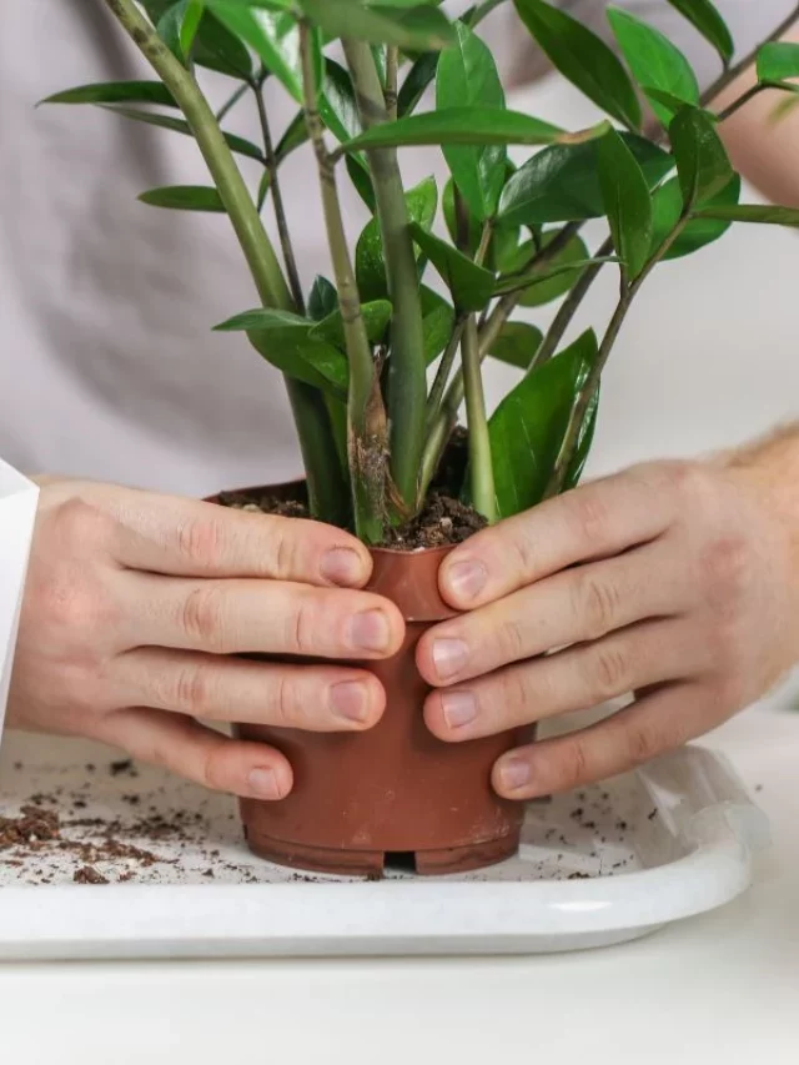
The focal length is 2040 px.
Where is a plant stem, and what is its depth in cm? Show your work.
Location: (356, 335)
Edge pixels: (303, 20), (378, 541)
Span in the image = sqrt((378 - 303)^2 + (541 - 20)^2) = 526 px
Physical span ≈ 18.8 cm
Depth = focal length * physical span / span in the image = 2040 * 18.8 / 526 = 72.9 cm
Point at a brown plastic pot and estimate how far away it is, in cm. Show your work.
Location: (387, 765)
Edge pixels: (372, 874), (421, 552)
Span in the image = sqrt((421 - 372)^2 + (874 - 552)^2) = 326 px
Physical span ≈ 12.3 cm
Depth = focal length * physical span / span in the image = 2040 * 12.3 / 326 = 77.0 cm
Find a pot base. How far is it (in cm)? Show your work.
Location: (381, 858)
Edge pixels: (254, 853), (511, 855)
Span in the image = sqrt((511 - 254)^2 + (855 - 853)^2) = 257 px
Physical span ≈ 9.9 cm
Depth = focal length * physical span / span in the image = 2040 * 9.9 / 257 = 78.6 cm
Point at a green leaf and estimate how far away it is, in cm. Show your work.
Location: (457, 130)
Edge pixels: (342, 145), (562, 130)
Span in the image = sqrt((562 - 342)^2 + (145 - 130)^2) = 221 px
Physical span ≈ 6.6 cm
Depth = focal length * physical span / span in the image = 2040 * 6.6 / 221 = 60.9 cm
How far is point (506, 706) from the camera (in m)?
0.77
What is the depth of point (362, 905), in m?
0.71
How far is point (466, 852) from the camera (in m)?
0.79
